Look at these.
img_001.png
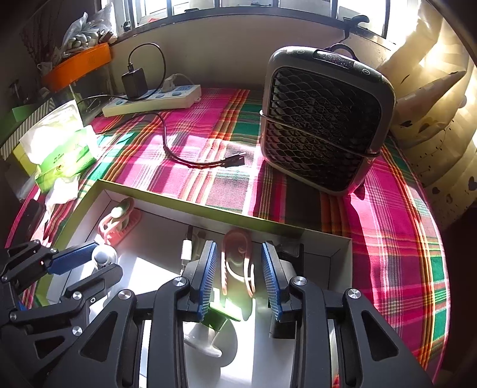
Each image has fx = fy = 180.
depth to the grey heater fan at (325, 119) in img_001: 12.4 cm
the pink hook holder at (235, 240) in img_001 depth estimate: 13.3 cm
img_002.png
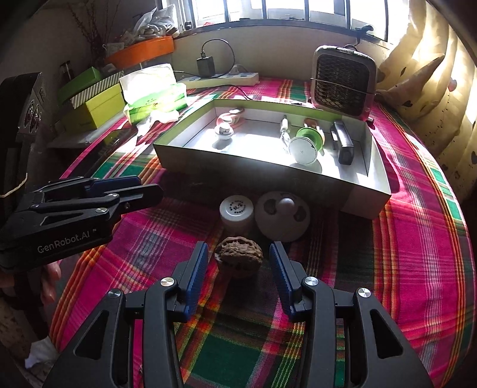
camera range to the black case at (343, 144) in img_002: 17.7 cm
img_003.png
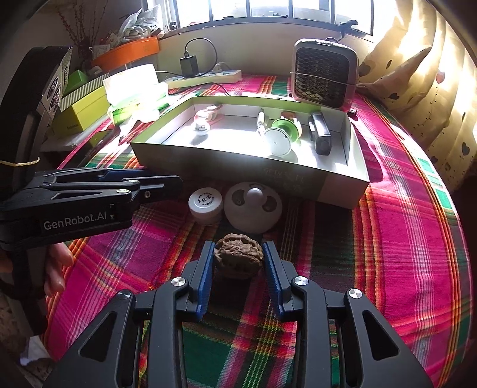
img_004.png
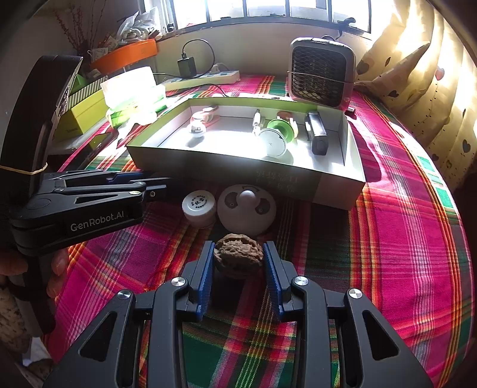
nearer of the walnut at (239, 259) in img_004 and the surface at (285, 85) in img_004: the walnut at (239, 259) in img_004
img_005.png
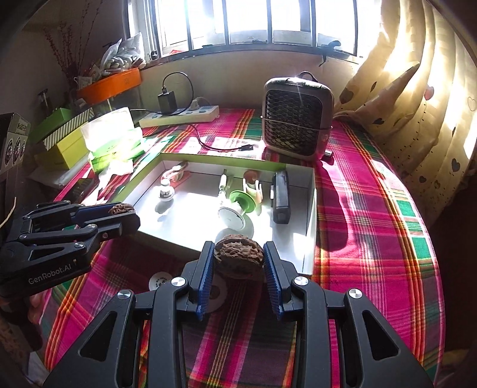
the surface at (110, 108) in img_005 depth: 49.0 cm
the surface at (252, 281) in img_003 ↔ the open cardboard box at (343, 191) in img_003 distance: 10.0 cm
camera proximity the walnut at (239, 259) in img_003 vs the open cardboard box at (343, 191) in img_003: the walnut
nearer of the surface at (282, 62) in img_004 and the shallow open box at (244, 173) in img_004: the shallow open box at (244, 173) in img_004
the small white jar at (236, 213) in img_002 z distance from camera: 14.0 cm
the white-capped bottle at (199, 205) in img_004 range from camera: 13.9 cm
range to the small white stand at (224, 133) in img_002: 22.7 cm
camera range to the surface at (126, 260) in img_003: 13.0 cm
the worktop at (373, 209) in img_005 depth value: 21.2 cm
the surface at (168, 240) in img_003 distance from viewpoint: 14.1 cm
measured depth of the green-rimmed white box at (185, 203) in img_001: 13.5 cm
